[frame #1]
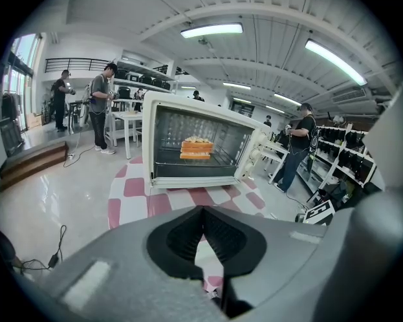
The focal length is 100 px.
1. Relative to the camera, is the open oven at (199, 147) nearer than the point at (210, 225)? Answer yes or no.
no
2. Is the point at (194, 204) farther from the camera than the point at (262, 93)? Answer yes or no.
no
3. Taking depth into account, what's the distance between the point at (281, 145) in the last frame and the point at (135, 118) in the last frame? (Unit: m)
The distance is about 2.93 m.
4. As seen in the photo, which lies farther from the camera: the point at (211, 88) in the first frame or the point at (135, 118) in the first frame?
The point at (211, 88) in the first frame is the more distant one.
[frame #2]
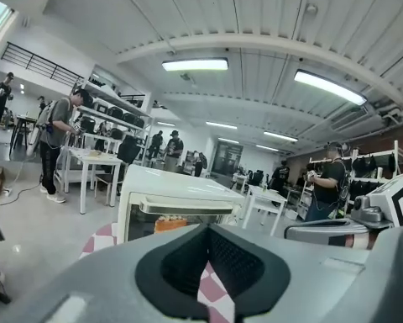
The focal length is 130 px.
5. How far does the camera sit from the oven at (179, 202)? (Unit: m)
Depth: 0.33 m.
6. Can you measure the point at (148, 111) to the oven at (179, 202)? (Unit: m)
3.74 m or so.
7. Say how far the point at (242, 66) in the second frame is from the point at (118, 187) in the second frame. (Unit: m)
About 3.19 m, straight-line.
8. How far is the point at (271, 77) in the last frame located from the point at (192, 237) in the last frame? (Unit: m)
Around 2.84 m.
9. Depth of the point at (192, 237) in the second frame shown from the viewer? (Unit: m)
The point at (192, 237) in the second frame shown sits about 0.08 m away.
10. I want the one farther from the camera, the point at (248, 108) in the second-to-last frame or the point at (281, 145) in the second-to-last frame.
I think the point at (248, 108) in the second-to-last frame.
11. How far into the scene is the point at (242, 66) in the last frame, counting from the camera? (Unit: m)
The camera is 1.94 m from the point at (242, 66) in the last frame.
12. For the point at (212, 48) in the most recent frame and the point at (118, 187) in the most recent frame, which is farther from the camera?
The point at (118, 187) in the most recent frame sits farther back.
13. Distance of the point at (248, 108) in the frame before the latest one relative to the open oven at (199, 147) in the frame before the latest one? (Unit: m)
About 5.54 m apart.
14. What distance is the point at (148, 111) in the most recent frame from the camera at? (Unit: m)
Maybe 3.39 m.
